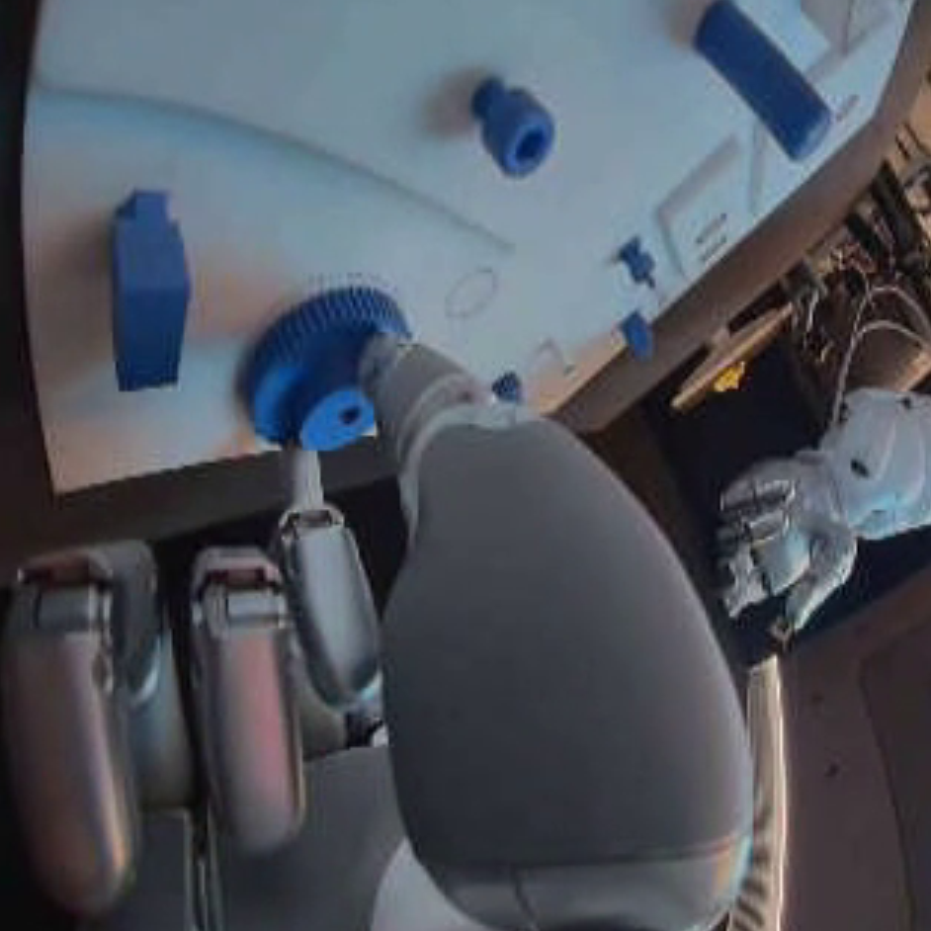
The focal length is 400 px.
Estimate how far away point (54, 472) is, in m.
0.099
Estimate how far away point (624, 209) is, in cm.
14.0
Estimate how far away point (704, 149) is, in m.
0.120
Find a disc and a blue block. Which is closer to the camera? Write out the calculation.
Disc: at (324, 366), depth ≈ 12.3 cm
Blue block: at (149, 289), depth ≈ 5.2 cm
Comparison: 5.2 < 12.3
Closer to the camera: blue block
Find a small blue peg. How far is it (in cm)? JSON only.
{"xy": [514, 123], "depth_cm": 5.9}
